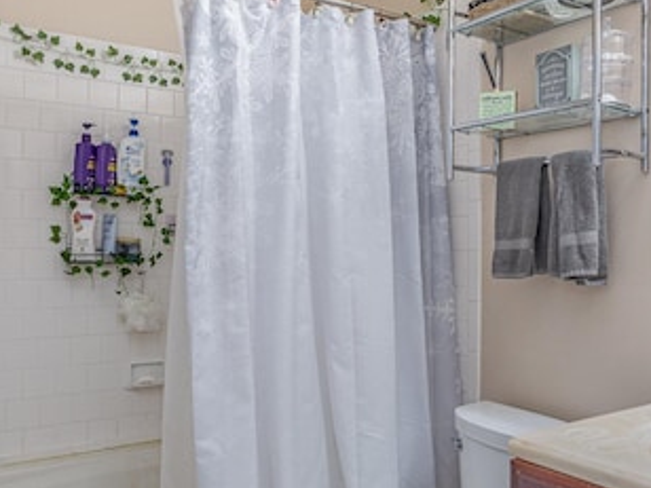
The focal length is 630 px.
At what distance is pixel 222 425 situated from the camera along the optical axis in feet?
5.41

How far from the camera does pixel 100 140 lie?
263 centimetres

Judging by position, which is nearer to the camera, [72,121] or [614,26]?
[614,26]

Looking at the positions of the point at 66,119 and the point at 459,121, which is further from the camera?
the point at 66,119

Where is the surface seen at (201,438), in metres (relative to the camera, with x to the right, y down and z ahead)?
(-0.30, 0.49, 1.63)

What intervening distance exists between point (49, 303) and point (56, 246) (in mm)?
220

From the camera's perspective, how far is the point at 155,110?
108 inches

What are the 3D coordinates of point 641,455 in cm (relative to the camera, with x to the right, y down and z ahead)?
(52, 35, 97)

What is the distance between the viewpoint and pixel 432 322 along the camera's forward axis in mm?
2050

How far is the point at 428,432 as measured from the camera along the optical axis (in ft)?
6.51

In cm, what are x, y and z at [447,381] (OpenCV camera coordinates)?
(41, 46, 205)

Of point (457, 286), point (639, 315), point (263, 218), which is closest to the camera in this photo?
point (639, 315)

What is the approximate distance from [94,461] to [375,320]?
133cm

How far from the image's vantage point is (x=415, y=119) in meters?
2.06

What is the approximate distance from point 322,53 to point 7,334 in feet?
5.20

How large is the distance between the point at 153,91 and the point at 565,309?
6.30 ft

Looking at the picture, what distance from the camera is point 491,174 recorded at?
1935 millimetres

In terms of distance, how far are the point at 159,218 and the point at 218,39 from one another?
1.13 m

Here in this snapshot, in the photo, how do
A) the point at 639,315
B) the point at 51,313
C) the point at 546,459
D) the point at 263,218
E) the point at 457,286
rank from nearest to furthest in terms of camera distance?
the point at 546,459
the point at 639,315
the point at 263,218
the point at 457,286
the point at 51,313

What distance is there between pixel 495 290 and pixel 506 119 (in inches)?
22.4

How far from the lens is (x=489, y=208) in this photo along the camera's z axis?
1988mm

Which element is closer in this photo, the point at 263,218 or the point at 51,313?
the point at 263,218

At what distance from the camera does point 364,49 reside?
6.36 ft
